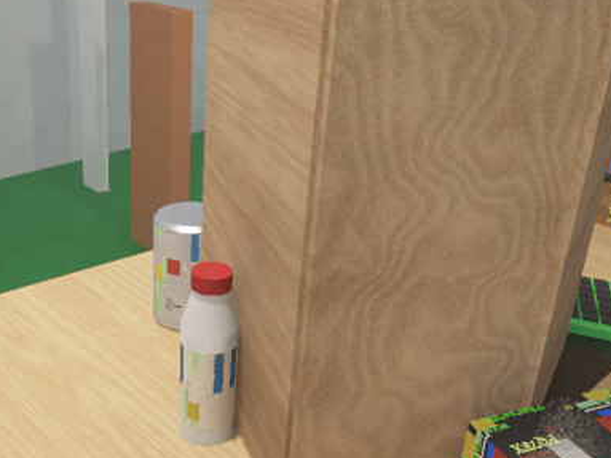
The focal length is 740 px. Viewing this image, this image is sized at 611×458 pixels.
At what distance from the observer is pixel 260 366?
0.511 m

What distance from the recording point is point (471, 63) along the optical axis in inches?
15.88

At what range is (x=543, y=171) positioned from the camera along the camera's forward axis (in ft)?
1.475

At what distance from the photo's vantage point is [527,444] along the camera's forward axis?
0.476 metres

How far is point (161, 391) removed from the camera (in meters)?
0.620

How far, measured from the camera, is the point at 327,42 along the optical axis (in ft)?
1.241

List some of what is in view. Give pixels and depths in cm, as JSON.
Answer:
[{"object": "bottle", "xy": [208, 358], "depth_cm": 53.0}]

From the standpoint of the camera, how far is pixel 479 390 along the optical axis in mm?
502
